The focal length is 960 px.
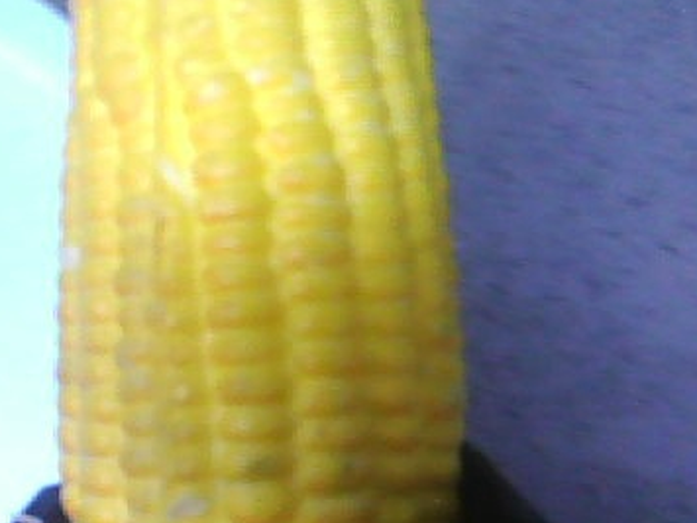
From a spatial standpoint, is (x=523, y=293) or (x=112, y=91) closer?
(x=112, y=91)

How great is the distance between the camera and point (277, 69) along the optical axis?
9.4 cm

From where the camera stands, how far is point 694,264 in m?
0.28

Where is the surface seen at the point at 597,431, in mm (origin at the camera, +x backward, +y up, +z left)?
(-266, -46, -66)

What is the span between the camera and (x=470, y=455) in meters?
0.12

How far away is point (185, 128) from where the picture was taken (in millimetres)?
92

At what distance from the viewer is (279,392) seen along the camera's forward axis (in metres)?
0.09

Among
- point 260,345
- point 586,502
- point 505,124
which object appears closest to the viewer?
point 260,345

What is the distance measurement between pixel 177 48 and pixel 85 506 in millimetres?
46

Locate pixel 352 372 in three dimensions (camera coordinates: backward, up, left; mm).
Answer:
(-88, -10, 0)

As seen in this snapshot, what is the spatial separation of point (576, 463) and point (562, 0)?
13.7 centimetres

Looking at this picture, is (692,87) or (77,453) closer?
(77,453)

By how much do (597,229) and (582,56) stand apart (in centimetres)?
5.4

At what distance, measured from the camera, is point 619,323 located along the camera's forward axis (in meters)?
0.28

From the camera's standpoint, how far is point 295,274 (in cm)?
8.9

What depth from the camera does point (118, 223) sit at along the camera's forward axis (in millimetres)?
93

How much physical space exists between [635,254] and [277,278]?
21.2 cm

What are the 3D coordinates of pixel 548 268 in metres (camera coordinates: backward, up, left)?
(-0.278, -0.002, -0.056)

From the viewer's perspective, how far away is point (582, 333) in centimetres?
27.4

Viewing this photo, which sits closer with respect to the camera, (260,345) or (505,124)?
(260,345)

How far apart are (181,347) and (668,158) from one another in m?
0.23

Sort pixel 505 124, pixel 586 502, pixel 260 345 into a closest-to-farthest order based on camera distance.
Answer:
1. pixel 260 345
2. pixel 586 502
3. pixel 505 124

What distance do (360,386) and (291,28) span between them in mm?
35
